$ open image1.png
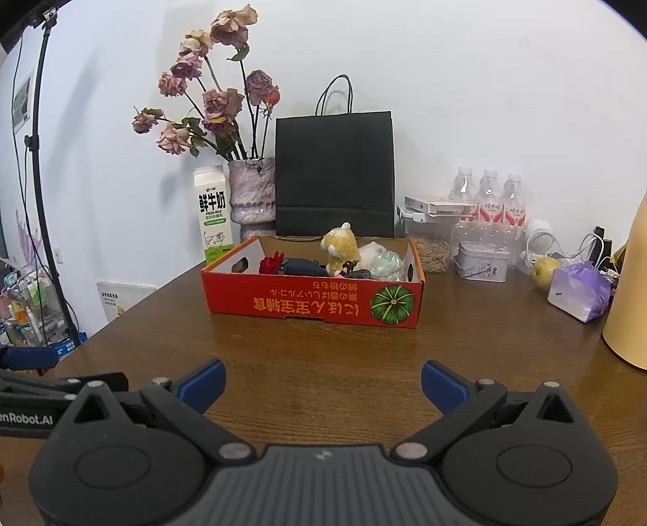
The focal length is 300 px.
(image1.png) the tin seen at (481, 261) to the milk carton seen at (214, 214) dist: 57.4 cm
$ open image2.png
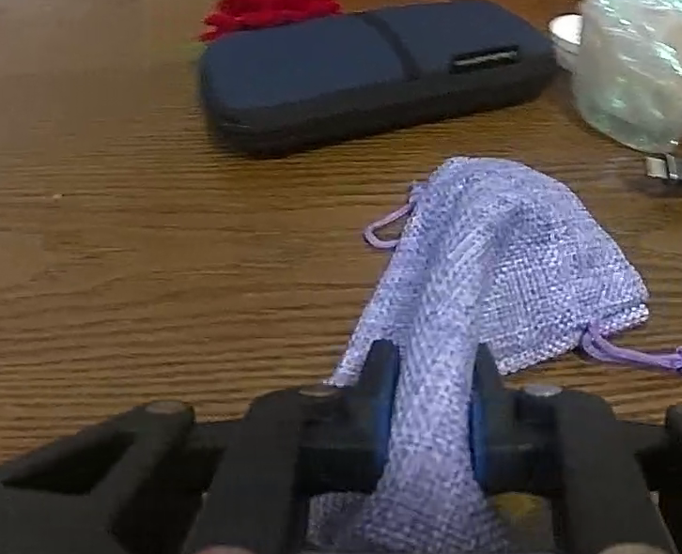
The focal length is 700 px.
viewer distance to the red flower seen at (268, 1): 27.9 cm
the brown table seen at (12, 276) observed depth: 20.9 cm
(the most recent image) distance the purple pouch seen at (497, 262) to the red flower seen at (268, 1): 17.1 cm
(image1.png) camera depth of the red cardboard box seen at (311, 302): 41.5 cm
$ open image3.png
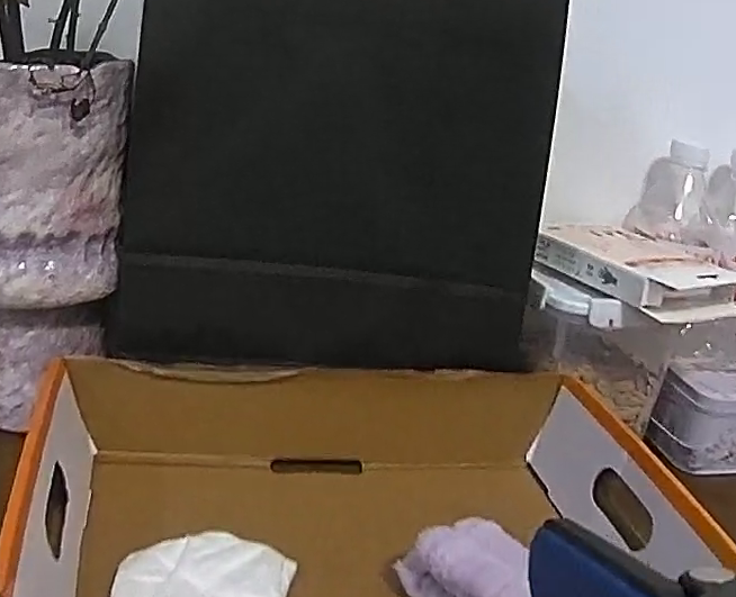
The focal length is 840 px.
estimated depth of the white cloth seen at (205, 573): 38.9 cm
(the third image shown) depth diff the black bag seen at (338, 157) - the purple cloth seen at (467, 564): 11.0 cm
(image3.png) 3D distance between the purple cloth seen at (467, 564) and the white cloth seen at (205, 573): 12.7 cm
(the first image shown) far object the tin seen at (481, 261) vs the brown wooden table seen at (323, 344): The tin
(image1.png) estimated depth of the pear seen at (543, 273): 47.4 cm
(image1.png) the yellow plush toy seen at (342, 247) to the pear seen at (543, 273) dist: 40.1 cm
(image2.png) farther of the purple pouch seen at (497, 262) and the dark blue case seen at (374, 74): The dark blue case
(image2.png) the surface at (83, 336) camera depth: 19.1 cm
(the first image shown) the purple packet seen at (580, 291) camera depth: 37.8 cm
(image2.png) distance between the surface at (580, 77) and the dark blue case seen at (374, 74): 8.1 cm
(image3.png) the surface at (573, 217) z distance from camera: 65.1 cm
